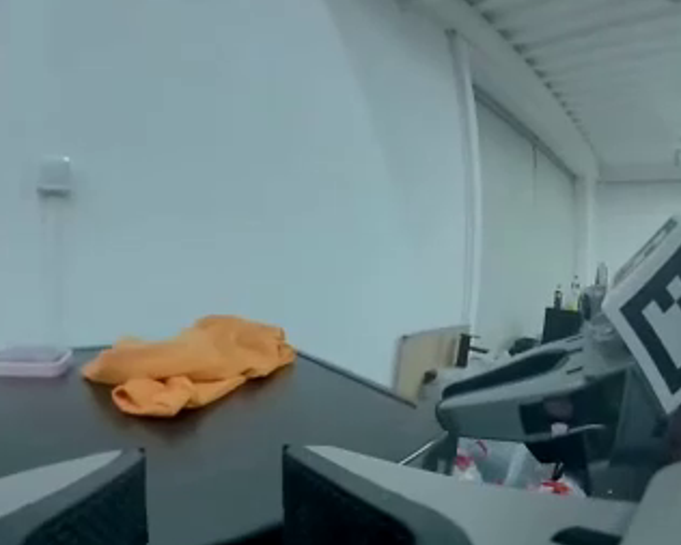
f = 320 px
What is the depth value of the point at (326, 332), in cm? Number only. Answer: 124.1
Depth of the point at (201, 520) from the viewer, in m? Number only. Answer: 0.176
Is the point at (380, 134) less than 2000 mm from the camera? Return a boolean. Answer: True
